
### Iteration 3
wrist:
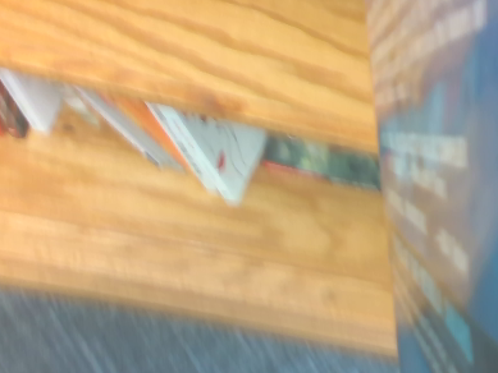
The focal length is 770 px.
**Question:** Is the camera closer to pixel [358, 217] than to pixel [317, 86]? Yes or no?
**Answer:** No.

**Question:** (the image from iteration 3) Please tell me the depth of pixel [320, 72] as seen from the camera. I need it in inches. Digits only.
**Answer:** 27.0


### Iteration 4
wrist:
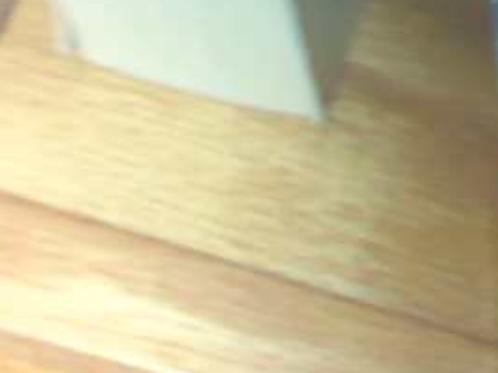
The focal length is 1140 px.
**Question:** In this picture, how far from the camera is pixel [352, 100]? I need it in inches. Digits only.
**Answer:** 7.2

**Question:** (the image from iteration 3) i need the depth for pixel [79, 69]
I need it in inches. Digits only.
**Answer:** 25.1

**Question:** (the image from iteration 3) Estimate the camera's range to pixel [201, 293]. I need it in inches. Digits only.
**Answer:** 38.8

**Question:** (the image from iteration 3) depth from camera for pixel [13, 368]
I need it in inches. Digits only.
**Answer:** 39.8

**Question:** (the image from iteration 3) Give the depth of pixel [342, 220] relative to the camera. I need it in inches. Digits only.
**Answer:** 41.2

